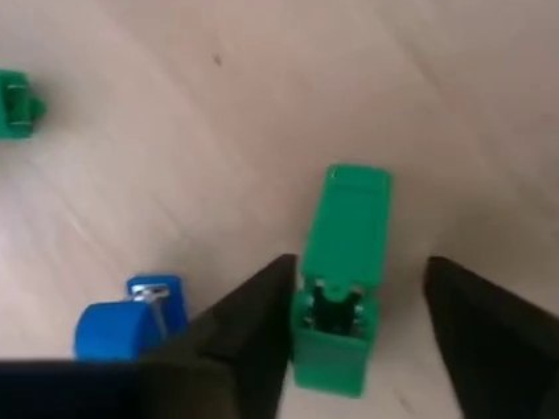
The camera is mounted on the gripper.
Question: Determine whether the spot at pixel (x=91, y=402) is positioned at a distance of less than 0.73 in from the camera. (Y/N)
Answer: N.

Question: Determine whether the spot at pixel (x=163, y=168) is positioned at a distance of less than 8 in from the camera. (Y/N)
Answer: Y.

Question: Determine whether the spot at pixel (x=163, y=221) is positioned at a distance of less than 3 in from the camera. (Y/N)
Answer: N.

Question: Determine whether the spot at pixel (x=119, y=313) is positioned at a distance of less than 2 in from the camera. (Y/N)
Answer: N.

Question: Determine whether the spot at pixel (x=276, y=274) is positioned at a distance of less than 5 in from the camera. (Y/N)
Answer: Y.

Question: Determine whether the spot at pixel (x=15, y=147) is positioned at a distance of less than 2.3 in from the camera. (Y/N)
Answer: N.

